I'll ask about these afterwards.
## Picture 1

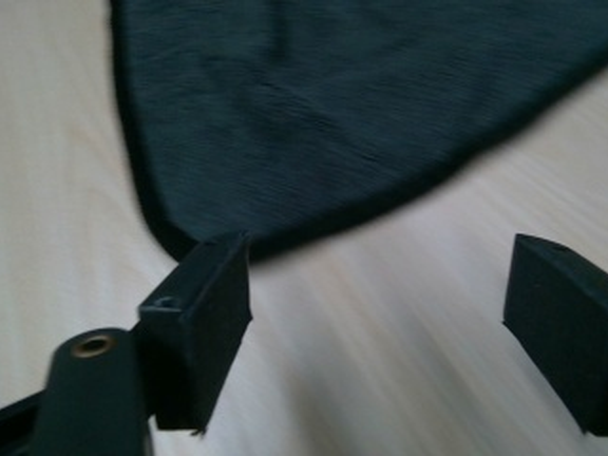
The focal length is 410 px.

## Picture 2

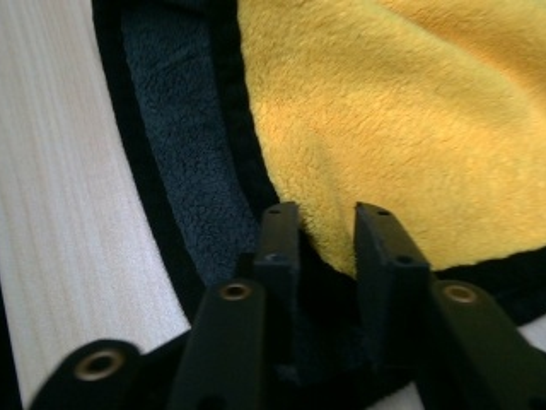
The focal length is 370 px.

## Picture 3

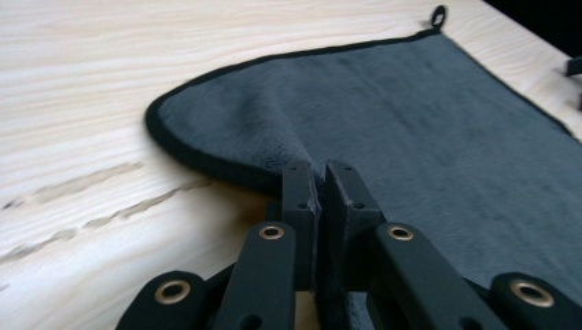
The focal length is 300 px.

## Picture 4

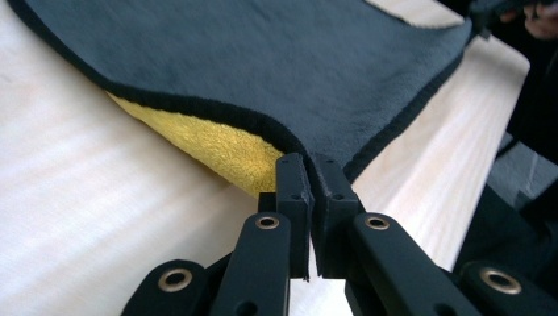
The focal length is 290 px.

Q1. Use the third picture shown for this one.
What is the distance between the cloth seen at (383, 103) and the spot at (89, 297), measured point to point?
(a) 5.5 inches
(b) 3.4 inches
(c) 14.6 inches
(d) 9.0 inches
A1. d

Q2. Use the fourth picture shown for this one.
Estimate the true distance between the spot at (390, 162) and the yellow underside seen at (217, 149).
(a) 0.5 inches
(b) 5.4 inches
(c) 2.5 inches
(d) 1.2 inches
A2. b

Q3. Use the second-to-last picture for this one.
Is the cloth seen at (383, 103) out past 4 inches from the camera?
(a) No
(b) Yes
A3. b

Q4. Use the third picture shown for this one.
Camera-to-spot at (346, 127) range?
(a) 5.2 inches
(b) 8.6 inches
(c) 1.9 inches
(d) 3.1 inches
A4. b

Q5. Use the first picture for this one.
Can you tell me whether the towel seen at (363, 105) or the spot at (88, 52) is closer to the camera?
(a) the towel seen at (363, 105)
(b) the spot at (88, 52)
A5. a

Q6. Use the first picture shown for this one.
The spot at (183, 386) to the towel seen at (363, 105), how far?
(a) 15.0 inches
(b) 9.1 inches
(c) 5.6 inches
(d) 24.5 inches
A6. c

